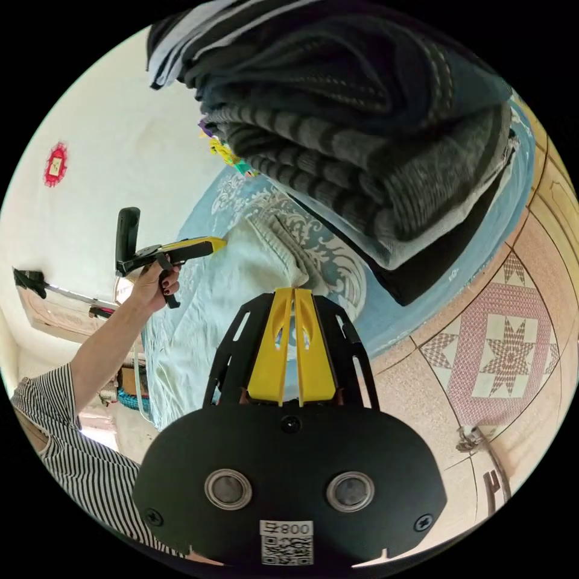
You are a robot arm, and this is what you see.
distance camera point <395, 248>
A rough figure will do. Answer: Approximately 88 millimetres.
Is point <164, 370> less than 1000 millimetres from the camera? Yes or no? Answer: Yes.
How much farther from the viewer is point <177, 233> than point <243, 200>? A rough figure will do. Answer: Approximately 462 millimetres.
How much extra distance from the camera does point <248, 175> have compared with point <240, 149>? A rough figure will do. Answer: Approximately 357 millimetres.
